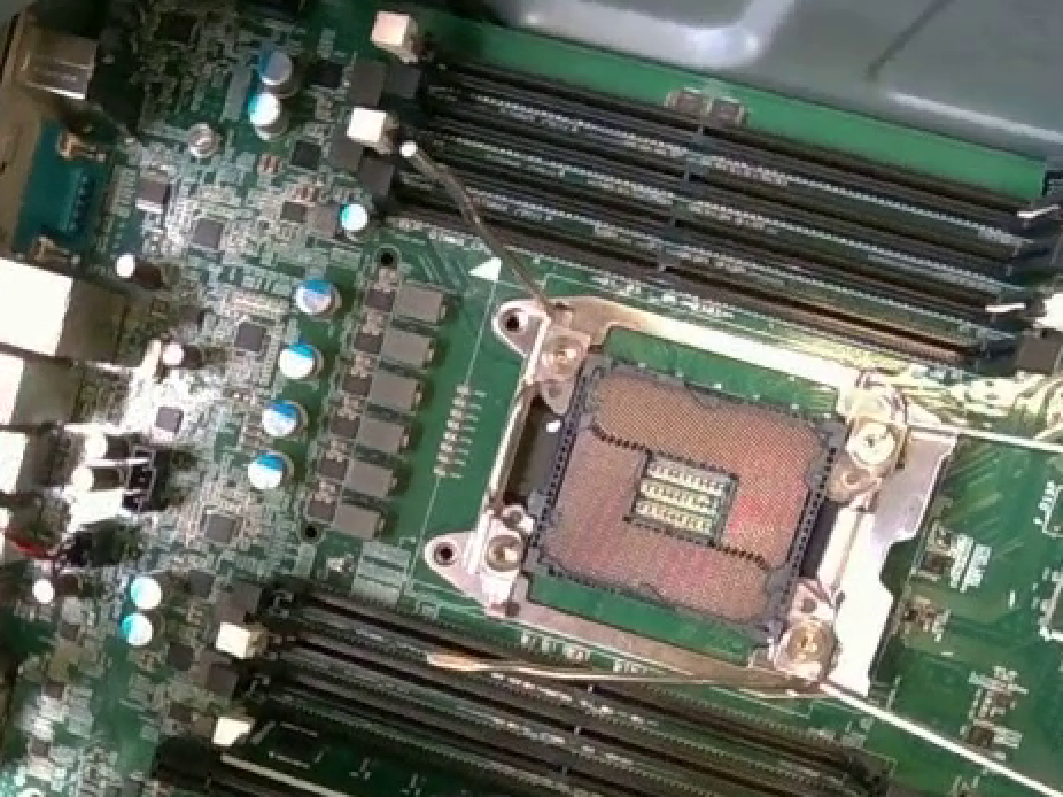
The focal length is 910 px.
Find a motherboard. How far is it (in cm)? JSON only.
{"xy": [609, 442], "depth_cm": 20.5}
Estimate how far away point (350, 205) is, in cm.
20.3
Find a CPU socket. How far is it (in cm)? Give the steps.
Position in the image: (738, 517)
Edges: (500, 442), (881, 562)
Size in the image = √((881 − 500)² + (562 − 442)²) = 399 px
Actual size ≈ 8.5 cm
Depth = focal length × actual size ÷ size in the image = 910 × 8.5 ÷ 399 = 19.4 cm
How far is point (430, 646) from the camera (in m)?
0.211
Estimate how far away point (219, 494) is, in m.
0.219
